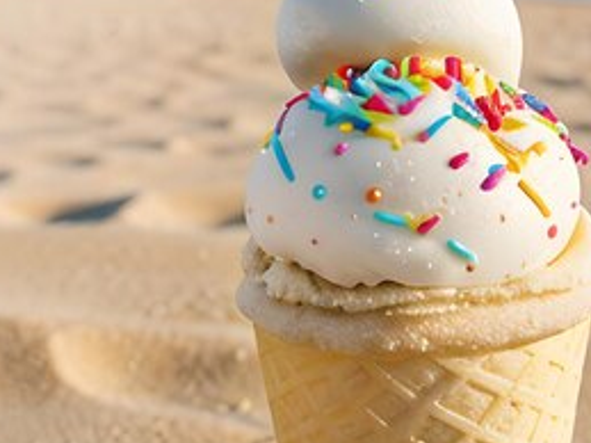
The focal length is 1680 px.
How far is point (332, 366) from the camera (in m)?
0.341
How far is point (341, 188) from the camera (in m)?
0.331
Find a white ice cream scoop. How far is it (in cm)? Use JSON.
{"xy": [395, 5], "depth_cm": 34.9}
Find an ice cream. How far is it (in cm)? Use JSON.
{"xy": [423, 357], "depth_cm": 33.6}
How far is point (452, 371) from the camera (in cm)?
33.9
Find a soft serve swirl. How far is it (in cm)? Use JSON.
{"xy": [407, 126], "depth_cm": 33.4}
